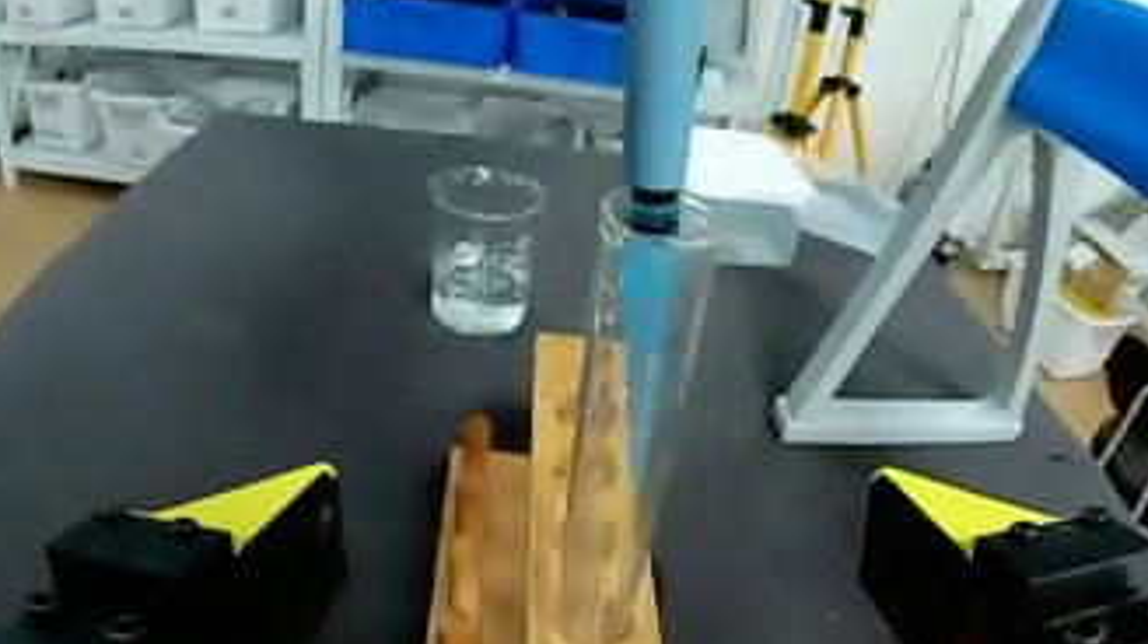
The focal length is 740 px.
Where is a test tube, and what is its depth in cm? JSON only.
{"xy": [652, 278], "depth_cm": 12.2}
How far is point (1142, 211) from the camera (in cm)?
249.3
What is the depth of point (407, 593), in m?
0.262
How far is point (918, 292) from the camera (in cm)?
56.3
